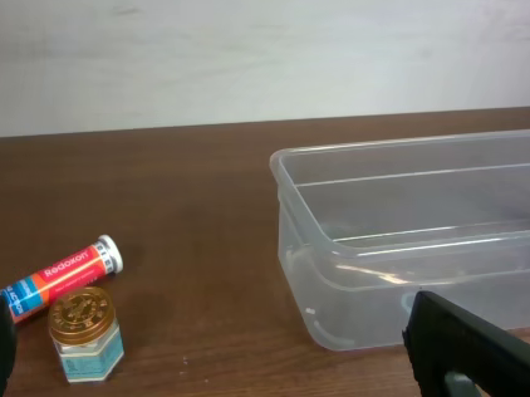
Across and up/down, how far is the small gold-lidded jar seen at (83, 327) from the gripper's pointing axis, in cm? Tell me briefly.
You'd move 7.8 cm left and 11.8 cm down.
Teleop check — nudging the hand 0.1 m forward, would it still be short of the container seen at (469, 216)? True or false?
True
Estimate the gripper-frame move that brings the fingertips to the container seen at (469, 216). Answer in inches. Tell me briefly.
Shift 9.6 in right, 5.4 in down and 10.2 in forward.
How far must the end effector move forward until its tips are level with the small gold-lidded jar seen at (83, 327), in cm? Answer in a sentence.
Depth-wise, along the approach, the small gold-lidded jar seen at (83, 327) lies in front of the fingers by 10.6 cm.
